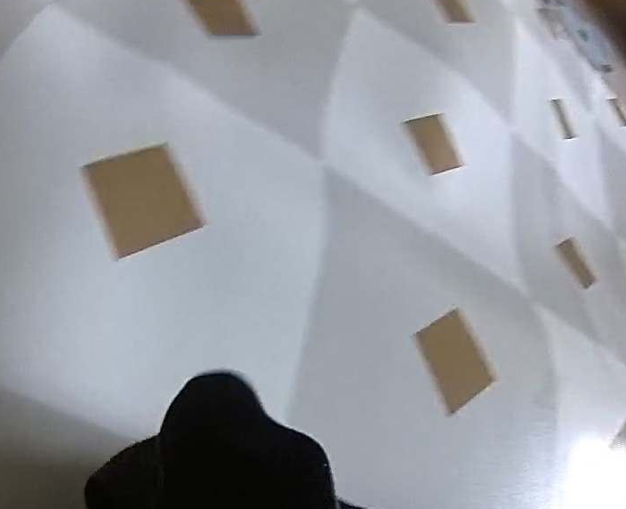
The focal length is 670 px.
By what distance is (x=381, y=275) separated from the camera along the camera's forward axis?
0.320 m

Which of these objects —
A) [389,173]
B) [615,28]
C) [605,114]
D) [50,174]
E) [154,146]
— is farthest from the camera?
[615,28]

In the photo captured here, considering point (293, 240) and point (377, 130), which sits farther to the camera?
point (377, 130)

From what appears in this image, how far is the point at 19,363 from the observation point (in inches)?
8.02

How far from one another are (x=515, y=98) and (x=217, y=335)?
1.389ft

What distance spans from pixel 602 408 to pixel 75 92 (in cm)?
35.5

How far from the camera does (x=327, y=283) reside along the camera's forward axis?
0.297 meters

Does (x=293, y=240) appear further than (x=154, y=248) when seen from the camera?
Yes

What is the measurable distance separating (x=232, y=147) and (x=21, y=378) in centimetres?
15.0

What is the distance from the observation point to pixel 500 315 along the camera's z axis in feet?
1.212

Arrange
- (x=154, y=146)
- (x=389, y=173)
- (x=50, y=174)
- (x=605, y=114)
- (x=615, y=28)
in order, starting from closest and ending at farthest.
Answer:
(x=50, y=174)
(x=154, y=146)
(x=389, y=173)
(x=605, y=114)
(x=615, y=28)

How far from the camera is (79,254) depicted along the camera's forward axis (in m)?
0.234

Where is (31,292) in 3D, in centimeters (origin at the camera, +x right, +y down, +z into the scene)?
(-9.8, 1.0, 21.8)

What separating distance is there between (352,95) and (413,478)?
0.833 feet

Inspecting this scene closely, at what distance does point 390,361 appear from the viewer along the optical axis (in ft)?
0.980

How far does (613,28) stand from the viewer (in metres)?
1.807

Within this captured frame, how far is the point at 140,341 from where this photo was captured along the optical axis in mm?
233

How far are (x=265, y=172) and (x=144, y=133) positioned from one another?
61mm

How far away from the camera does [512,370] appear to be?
348 mm

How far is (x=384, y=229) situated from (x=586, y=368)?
6.77 inches

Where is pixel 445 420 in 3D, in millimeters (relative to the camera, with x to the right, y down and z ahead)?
(63, 77, 303)

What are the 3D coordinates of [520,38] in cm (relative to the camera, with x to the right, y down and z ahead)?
(20.7, -22.9, 63.7)

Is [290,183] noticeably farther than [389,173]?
No
